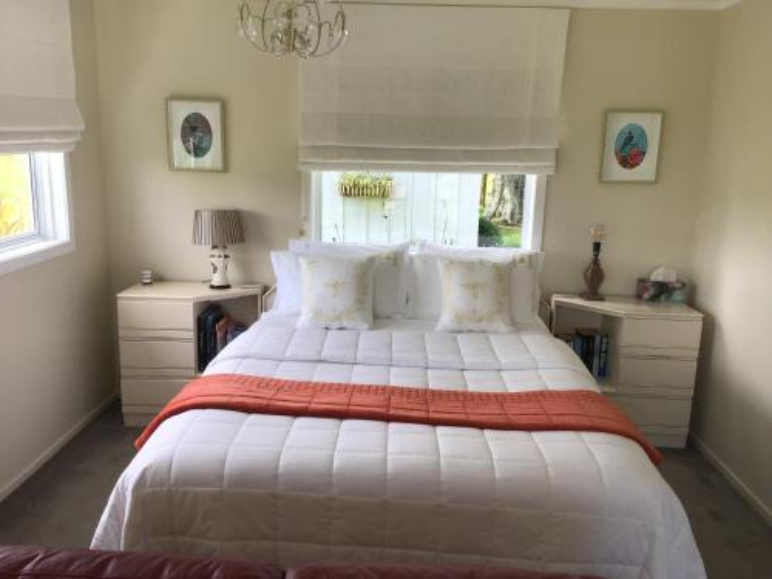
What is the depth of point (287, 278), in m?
3.586
